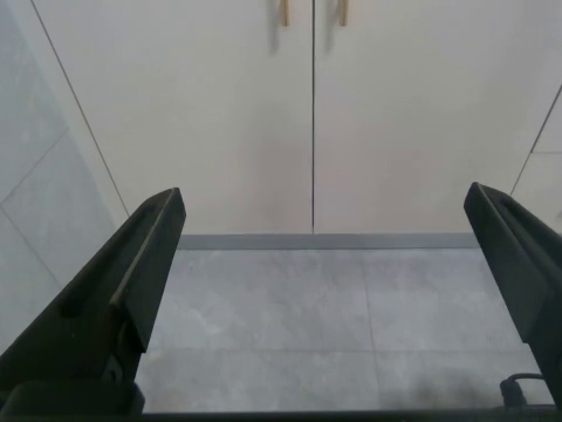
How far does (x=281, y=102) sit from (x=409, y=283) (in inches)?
21.04

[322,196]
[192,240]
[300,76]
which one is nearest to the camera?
[300,76]

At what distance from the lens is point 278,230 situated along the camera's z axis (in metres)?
0.863

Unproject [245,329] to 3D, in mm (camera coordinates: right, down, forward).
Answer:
(-79, 262, 840)

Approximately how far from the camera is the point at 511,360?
74.9 cm

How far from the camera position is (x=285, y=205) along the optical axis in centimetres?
81.0

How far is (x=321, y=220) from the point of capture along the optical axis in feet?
2.773

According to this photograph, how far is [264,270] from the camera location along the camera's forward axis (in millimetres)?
956

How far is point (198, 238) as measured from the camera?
975 millimetres

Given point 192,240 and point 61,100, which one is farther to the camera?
point 192,240

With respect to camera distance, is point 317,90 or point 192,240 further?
point 192,240

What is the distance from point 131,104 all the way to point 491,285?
85.9cm

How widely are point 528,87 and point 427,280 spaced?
0.478 m

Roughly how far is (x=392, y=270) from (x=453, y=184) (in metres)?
0.275

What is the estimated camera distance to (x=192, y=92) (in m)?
0.632

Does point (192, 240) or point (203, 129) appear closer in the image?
point (203, 129)

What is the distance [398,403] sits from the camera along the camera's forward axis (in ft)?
2.313

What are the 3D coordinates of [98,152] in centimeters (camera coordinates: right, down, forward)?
(-33.9, -10.8, 72.3)

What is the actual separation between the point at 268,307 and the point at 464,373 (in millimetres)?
432

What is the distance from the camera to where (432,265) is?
0.930 metres

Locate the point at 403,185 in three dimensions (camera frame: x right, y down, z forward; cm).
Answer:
(24.7, -5.1, 76.1)

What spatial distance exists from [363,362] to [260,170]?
44.3 cm

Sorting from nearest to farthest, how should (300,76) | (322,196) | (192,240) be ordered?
1. (300,76)
2. (322,196)
3. (192,240)
